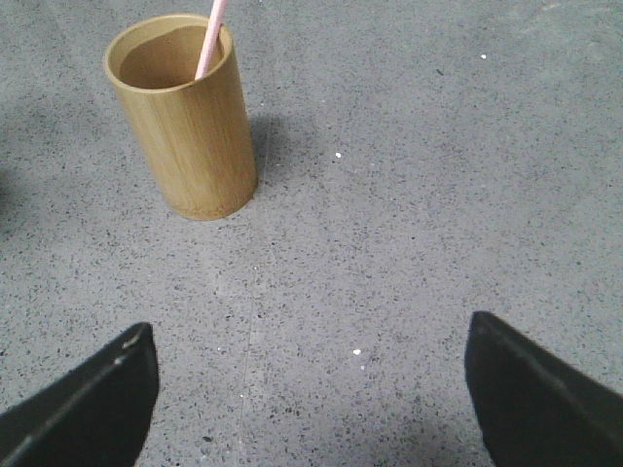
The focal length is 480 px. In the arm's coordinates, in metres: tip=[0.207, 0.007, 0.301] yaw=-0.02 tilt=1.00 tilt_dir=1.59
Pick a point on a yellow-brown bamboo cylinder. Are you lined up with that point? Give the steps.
Yellow-brown bamboo cylinder: pixel (186, 117)
Where the gripper would land if it went straight down: below the image
Offset right in the image ≈ -0.084 m
Offset up in the image ≈ 0.184 m
Image right, in the arm's axes = (cos(yaw), sin(yaw)) = (cos(-0.02), sin(-0.02)) = (1.000, -0.020)
Image up, in the arm's axes = (-sin(yaw), cos(yaw)) = (0.020, 1.000)
Move = offset right × image right + offset up × image up = -0.084 × (1.000, -0.020) + 0.184 × (0.020, 1.000) = (-0.080, 0.186) m
Goal = tip + move = (0.207, 0.007) + (-0.080, 0.186) = (0.127, 0.193) m
Length of the move = √((-0.080)² + 0.186²) = 0.202 m
Lined up (within 0.02 m)? 0.202 ≥ 0.02, so no
